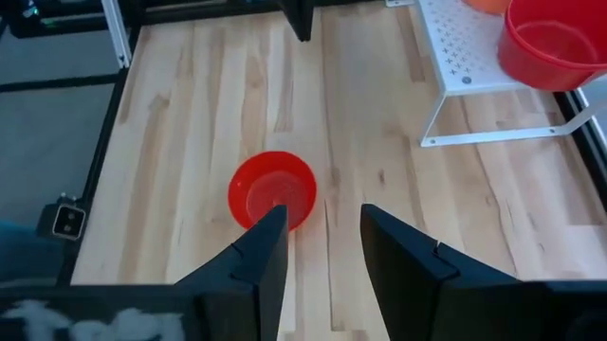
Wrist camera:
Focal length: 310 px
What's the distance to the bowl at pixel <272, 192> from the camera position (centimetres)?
Roughly 45.0cm from the viewpoint.
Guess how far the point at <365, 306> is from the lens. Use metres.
About 0.380m from the camera.
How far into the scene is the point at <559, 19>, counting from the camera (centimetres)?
Somewhere near 34.1cm.
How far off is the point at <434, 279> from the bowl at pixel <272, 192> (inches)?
roughly 15.5in
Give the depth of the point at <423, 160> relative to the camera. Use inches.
Depth: 17.8in.
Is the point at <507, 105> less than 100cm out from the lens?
Yes.
